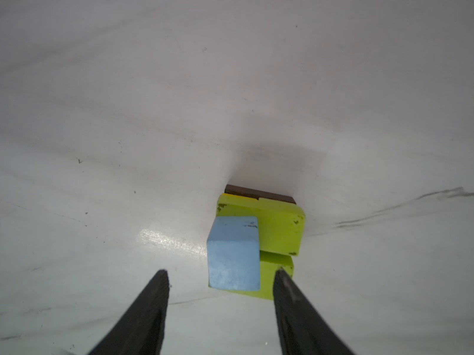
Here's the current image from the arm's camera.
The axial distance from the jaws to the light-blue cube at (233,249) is 1.7 centimeters.
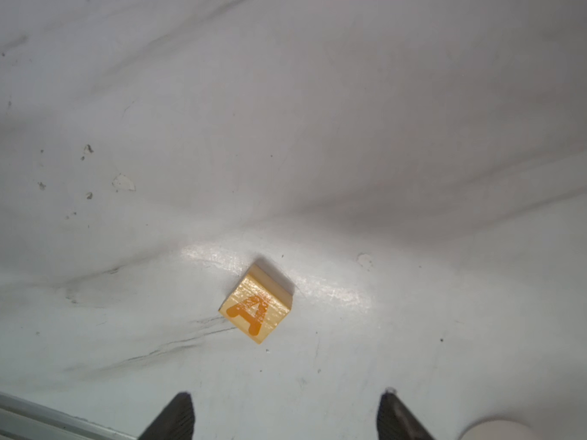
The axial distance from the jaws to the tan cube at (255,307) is 6.3 centimeters.
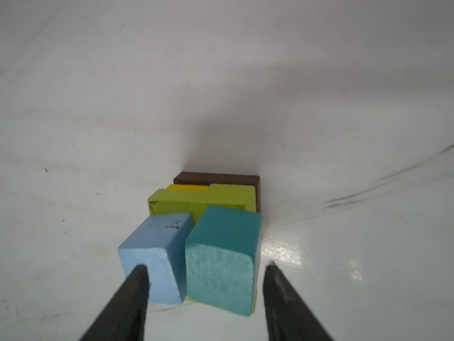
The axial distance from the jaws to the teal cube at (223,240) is 1.2 centimeters.
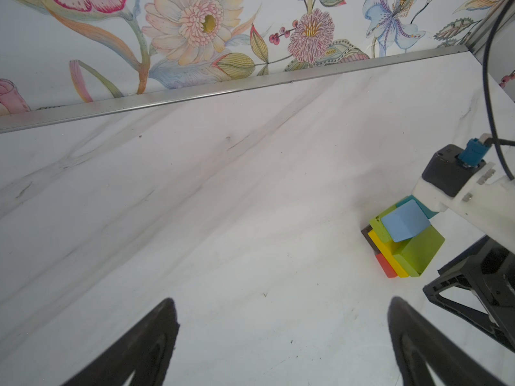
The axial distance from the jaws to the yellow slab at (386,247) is 14.0 centimeters.
